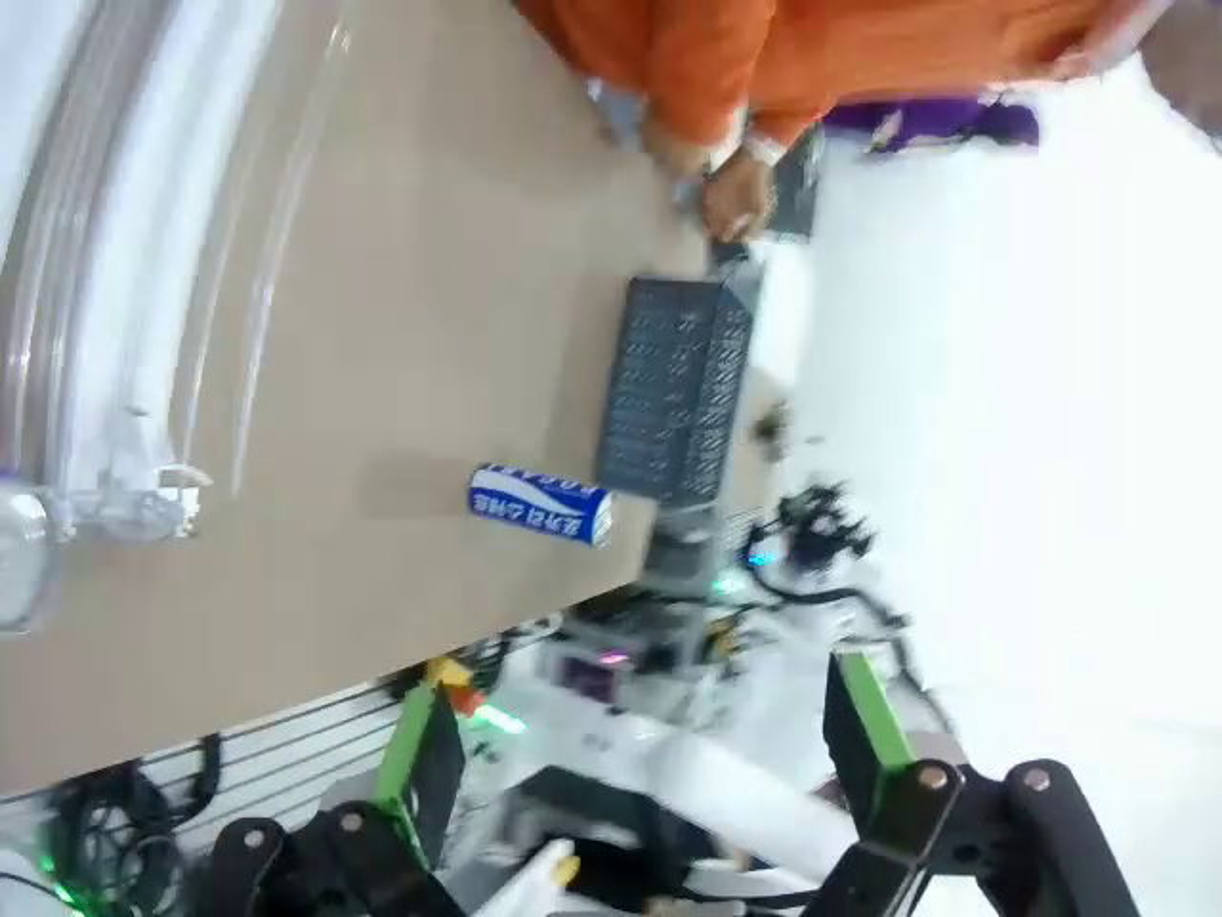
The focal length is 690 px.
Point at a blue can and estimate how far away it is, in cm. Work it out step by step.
Location: (548, 505)
Edges: (470, 483), (612, 521)
Apparent size = √((612 - 470)² + (521 - 483)²) = 147 px
Real size ≈ 13.9 cm
Distance from the camera = focal length · real size / apparent size = 690 · 13.9 / 147 = 65.2 cm
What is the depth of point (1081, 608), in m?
3.149
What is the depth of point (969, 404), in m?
3.426
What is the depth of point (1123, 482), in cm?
305.6
